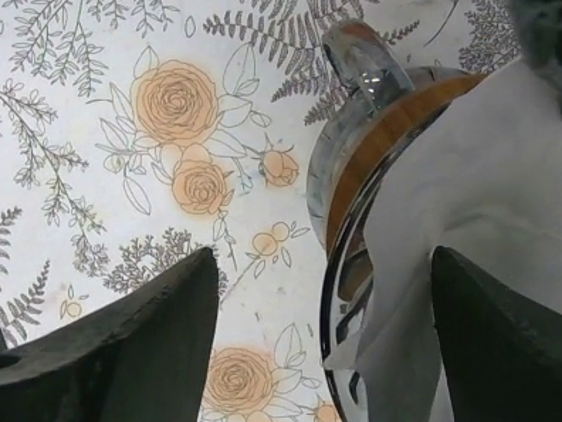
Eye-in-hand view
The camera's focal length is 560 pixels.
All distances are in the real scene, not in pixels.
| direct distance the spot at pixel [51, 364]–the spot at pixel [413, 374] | 8.7 cm. |
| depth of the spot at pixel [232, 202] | 27.7 cm. |
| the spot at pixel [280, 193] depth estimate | 27.5 cm. |
